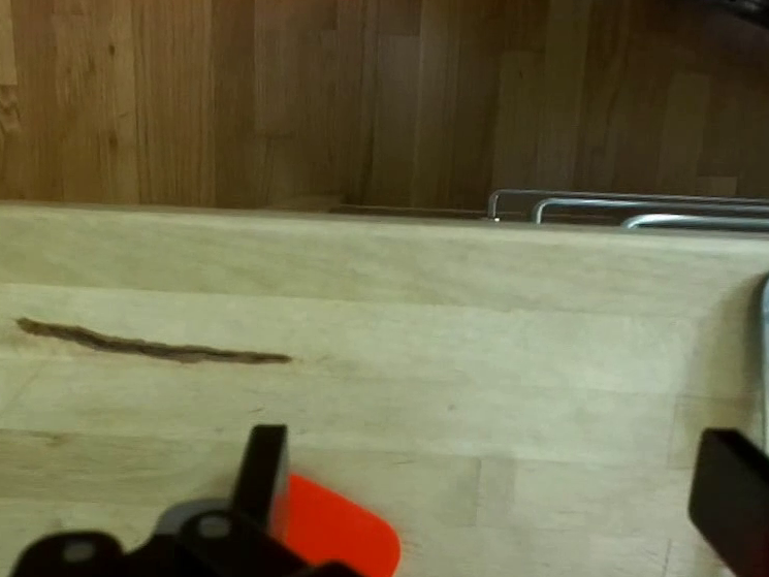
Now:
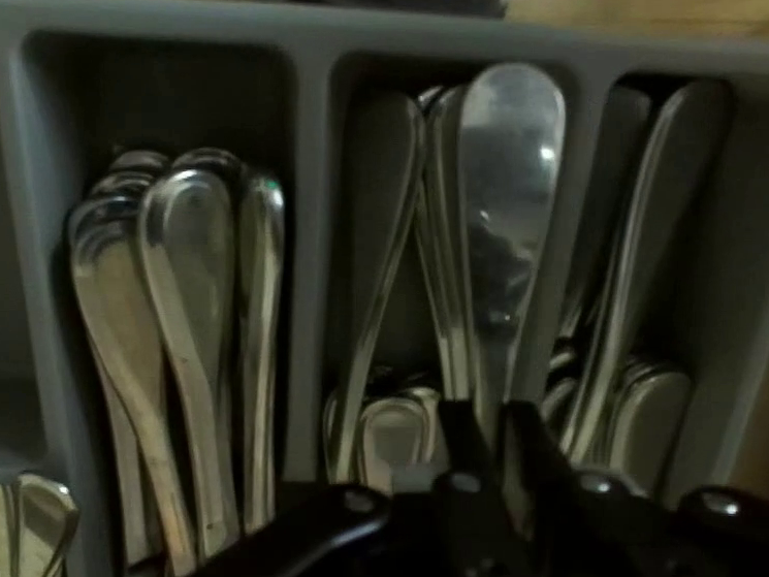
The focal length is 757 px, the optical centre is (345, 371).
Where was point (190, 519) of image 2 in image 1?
out of view
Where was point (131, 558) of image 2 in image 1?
out of view
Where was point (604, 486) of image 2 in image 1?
on the gripper
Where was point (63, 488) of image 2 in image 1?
out of view
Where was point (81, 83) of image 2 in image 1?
out of view
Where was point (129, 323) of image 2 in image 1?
out of view
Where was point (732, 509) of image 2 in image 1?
on the gripper
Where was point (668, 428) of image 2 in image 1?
out of view
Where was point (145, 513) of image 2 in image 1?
out of view
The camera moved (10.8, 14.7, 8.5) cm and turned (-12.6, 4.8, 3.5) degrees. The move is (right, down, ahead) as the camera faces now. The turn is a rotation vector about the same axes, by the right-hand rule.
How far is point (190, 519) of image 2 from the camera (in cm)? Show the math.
In image 1: out of view, so can't triangulate
Depth: about 22.9 cm
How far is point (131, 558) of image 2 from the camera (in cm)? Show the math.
In image 1: out of view, so can't triangulate
Depth: about 24.1 cm
